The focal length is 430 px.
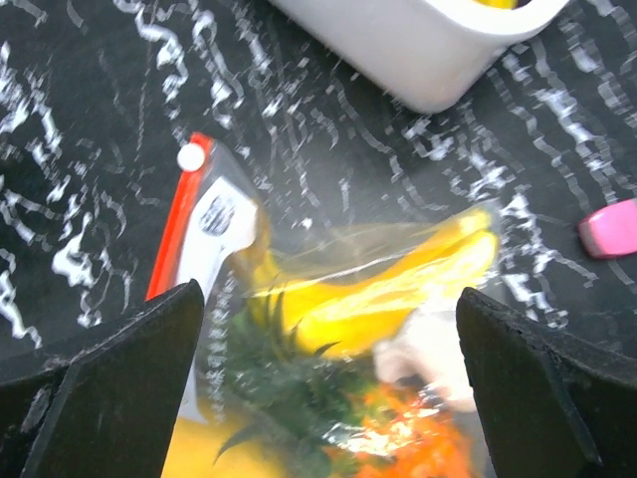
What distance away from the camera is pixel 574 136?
0.39m

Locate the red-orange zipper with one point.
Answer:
(173, 227)

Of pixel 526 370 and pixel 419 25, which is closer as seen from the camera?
pixel 526 370

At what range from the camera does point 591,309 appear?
347 mm

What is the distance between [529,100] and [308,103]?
206mm

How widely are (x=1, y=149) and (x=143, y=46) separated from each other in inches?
5.84

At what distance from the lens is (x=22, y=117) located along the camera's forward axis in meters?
0.37

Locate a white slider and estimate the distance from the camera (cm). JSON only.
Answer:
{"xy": [191, 156], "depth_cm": 27.7}

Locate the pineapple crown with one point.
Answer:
(287,379)

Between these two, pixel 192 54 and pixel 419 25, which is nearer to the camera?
pixel 419 25

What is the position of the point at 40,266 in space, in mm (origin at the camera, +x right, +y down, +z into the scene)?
(-216, 21, 340)

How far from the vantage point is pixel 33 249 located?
34.3 centimetres

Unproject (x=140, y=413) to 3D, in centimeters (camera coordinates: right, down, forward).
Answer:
(-4.4, 4.3, 10.7)

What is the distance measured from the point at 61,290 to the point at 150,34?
9.37 inches

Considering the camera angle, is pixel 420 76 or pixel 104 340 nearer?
pixel 104 340

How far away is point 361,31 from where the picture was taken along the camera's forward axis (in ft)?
1.07

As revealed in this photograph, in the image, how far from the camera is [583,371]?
0.244ft

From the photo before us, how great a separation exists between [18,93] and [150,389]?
37.8 centimetres

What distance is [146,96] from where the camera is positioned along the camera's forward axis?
38.0 centimetres

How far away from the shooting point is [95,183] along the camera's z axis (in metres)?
0.36
